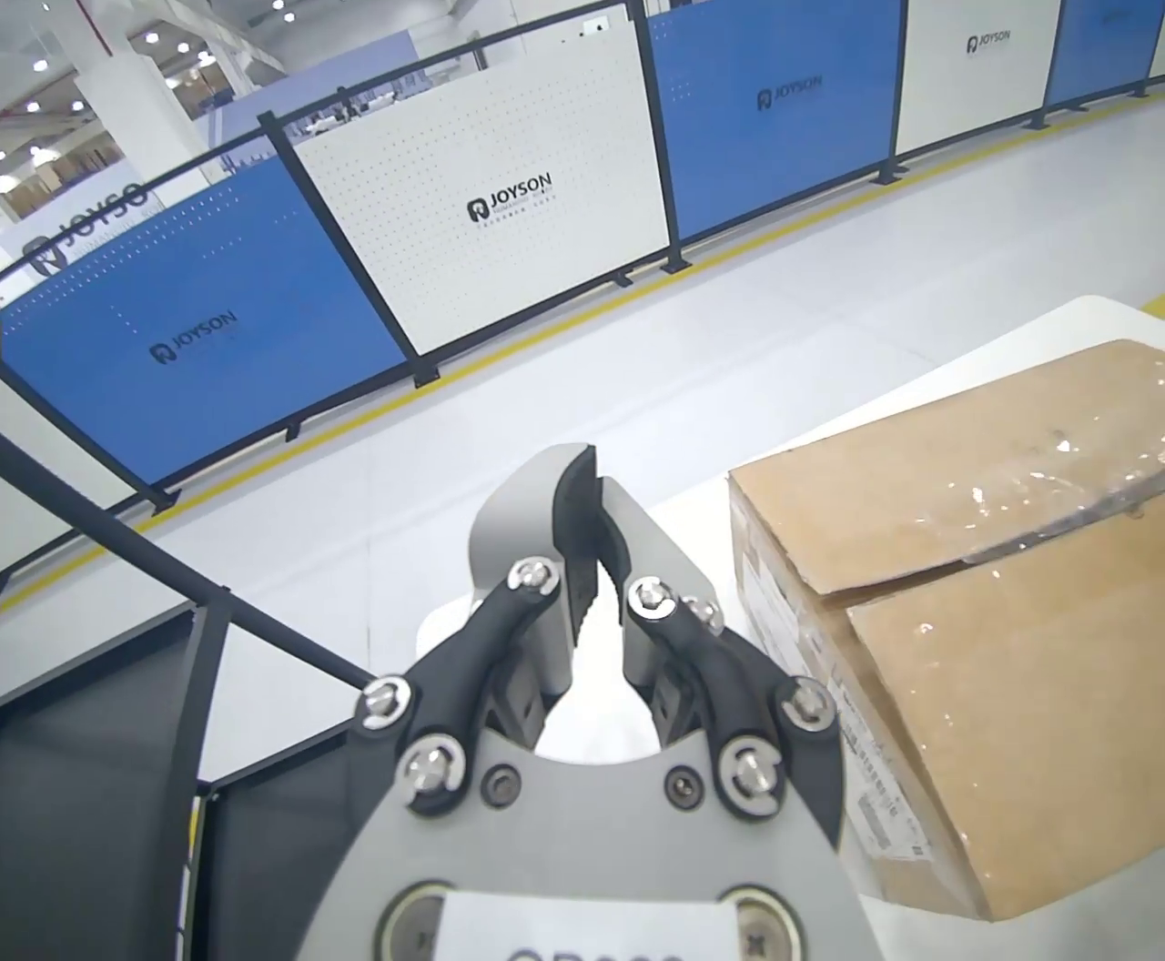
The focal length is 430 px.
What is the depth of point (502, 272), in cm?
207.4
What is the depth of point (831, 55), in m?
1.949
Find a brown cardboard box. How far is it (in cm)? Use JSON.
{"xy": [960, 561], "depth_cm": 20.3}
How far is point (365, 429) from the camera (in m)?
2.056
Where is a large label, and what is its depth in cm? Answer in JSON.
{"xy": [511, 185], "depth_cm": 186.3}
